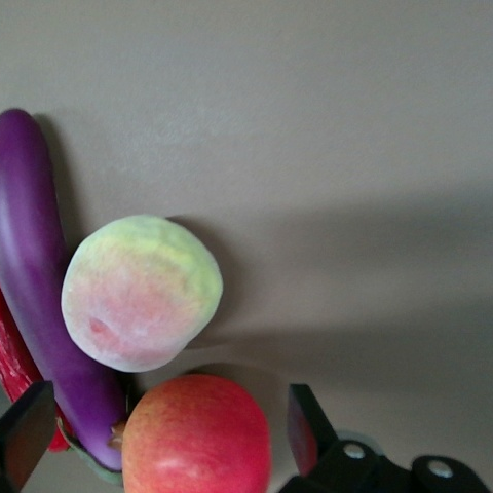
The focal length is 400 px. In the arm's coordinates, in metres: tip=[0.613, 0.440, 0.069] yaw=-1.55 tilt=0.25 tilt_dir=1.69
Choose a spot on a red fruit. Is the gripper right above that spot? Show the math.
Red fruit: pixel (196, 437)
Going straight down, the gripper lands at: (211, 334)
Error right in the image: about 0.005 m (measured parallel to the ground, though from here the point appears left of the landing spot)
Error up in the image: about -0.026 m
Image right, in the arm's axes = (cos(yaw), sin(yaw)) = (cos(-1.55), sin(-1.55)) = (0.021, -1.000)
Image up, in the arm's axes = (-sin(yaw), cos(yaw)) = (1.000, 0.021)
Move = error right * image right + error up * image up = 0.005 * (0.021, -1.000) + (-0.026) * (1.000, 0.021) = (-0.026, -0.006) m
Goal = tip + move = (0.613, 0.440) + (-0.026, -0.006) = (0.587, 0.434) m
Length of the move = sqrt((-0.026)^2 + (-0.006)^2) = 0.027 m
Lined up (within 0.02 m)? 0.027 >= 0.02, so no
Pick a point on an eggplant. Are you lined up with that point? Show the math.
Eggplant: pixel (19, 207)
Going straight down, the gripper lands at: (211, 334)
Error right in the image: about -0.089 m
Error up in the image: about 0.075 m
Image right, in the arm's axes = (cos(yaw), sin(yaw)) = (cos(-1.55), sin(-1.55)) = (0.021, -1.000)
Image up, in the arm's axes = (-sin(yaw), cos(yaw)) = (1.000, 0.021)
Move = error right * image right + error up * image up = -0.089 * (0.021, -1.000) + 0.075 * (1.000, 0.021) = (0.073, 0.091) m
Goal = tip + move = (0.613, 0.440) + (0.073, 0.091) = (0.686, 0.531) m
Length of the move = sqrt(0.073^2 + 0.091^2) = 0.117 m
Lined up (within 0.02 m)? 0.117 >= 0.02, so no
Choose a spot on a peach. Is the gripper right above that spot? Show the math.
Peach: pixel (142, 290)
Going straight down, the gripper lands at: (211, 334)
Error right in the image: about -0.016 m
Error up in the image: about 0.041 m
Image right, in the arm's axes = (cos(yaw), sin(yaw)) = (cos(-1.55), sin(-1.55)) = (0.021, -1.000)
Image up, in the arm's axes = (-sin(yaw), cos(yaw)) = (1.000, 0.021)
Move = error right * image right + error up * image up = -0.016 * (0.021, -1.000) + 0.041 * (1.000, 0.021) = (0.041, 0.017) m
Goal = tip + move = (0.613, 0.440) + (0.041, 0.017) = (0.654, 0.457) m
Length of the move = sqrt(0.041^2 + 0.017^2) = 0.044 m
Lined up (within 0.02 m)? 0.044 >= 0.02, so no
